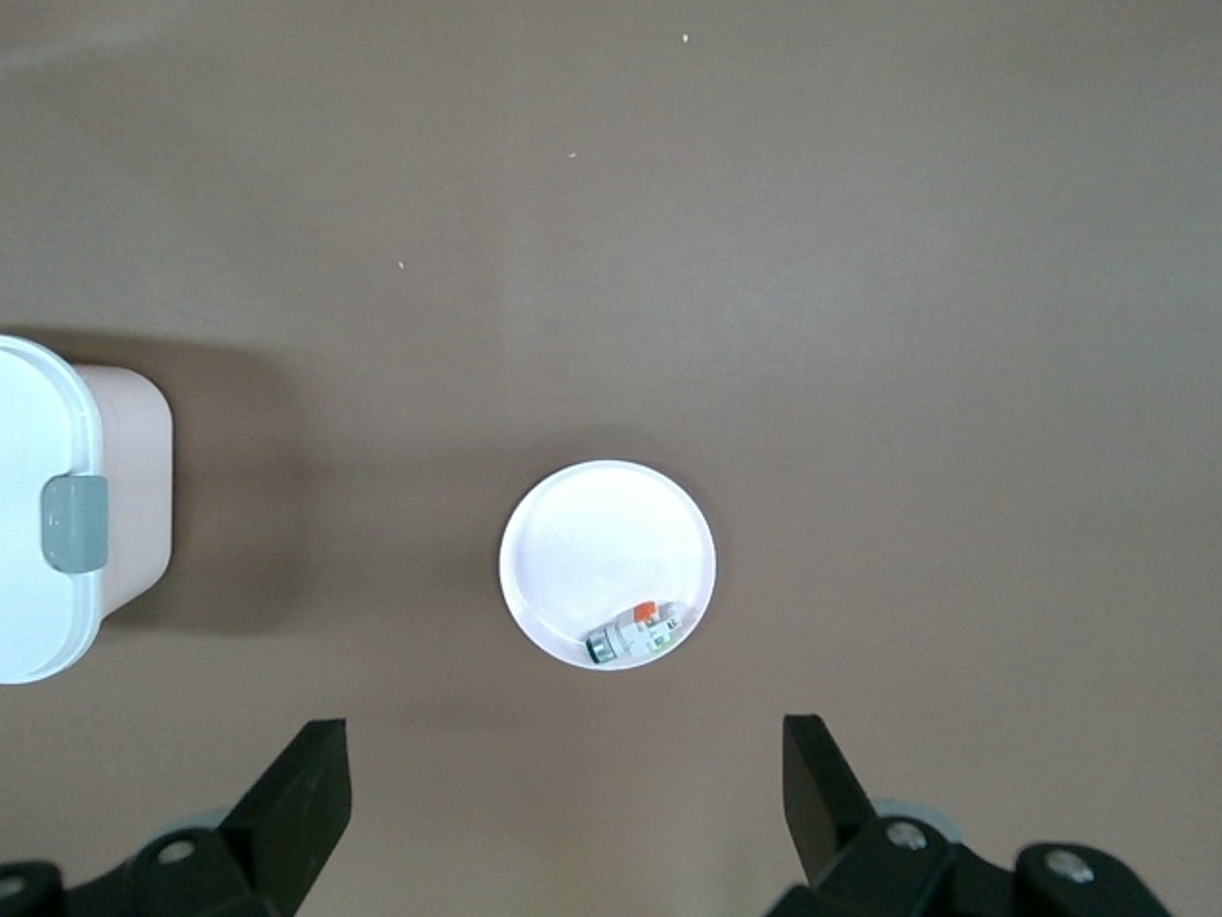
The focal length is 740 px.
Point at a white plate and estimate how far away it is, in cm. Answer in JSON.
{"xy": [608, 535], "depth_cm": 64.4}
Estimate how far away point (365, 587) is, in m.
0.654
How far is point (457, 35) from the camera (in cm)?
59.2
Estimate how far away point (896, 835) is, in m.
0.104
